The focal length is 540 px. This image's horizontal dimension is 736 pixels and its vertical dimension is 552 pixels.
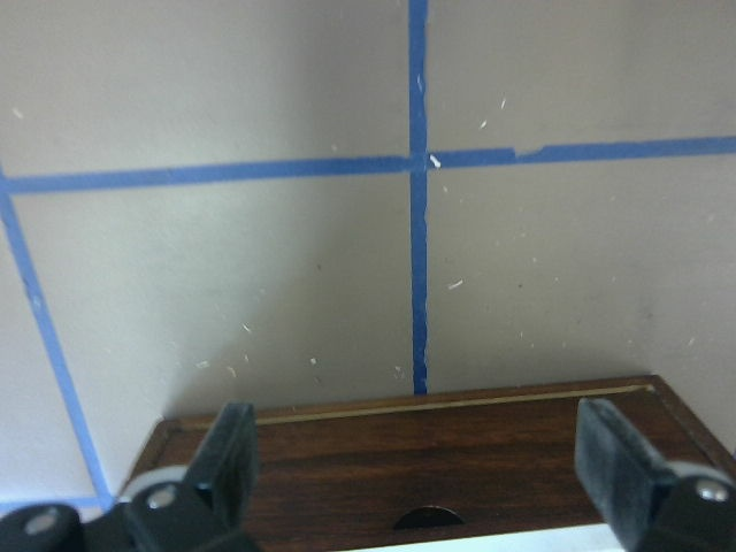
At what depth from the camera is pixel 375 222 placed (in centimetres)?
32.1

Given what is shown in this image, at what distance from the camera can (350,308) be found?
1.128 feet

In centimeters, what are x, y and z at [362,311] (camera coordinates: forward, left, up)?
(34.5, 0.9, -2.4)

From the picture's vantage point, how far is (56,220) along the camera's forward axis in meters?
0.315

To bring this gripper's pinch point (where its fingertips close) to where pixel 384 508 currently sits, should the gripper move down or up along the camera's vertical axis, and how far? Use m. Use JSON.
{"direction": "down", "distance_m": 0.085}

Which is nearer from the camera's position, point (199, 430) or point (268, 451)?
point (268, 451)

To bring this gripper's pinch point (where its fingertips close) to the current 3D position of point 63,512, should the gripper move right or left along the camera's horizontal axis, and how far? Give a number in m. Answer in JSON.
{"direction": "left", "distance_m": 0.066}

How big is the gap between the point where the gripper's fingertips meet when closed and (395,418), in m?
0.199

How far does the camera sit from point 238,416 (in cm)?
13.3

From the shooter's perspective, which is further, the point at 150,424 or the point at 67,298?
the point at 150,424

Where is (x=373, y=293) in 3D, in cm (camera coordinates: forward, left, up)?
(34.0, 0.3, -1.2)

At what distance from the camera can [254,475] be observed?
144 mm

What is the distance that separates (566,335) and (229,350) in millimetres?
223

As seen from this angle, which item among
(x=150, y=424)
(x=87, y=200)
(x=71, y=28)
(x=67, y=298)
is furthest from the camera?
(x=150, y=424)

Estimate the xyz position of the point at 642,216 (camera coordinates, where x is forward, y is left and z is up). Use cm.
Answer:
(32.5, -16.0, 3.5)

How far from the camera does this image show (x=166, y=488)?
0.100m

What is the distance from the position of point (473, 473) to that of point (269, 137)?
220 mm

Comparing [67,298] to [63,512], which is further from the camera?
[67,298]

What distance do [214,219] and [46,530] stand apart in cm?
24.4

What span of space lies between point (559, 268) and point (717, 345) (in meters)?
0.131

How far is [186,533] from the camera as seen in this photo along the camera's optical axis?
82 mm

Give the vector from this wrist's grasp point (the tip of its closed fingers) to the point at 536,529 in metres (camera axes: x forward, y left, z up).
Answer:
(0.083, -0.060, -0.076)

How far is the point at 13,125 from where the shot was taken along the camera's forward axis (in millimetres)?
293

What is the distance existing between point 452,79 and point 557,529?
22.8 centimetres

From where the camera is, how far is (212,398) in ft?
1.209

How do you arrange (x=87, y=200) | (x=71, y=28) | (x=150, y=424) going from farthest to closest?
1. (x=150, y=424)
2. (x=87, y=200)
3. (x=71, y=28)

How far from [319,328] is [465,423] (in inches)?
4.38
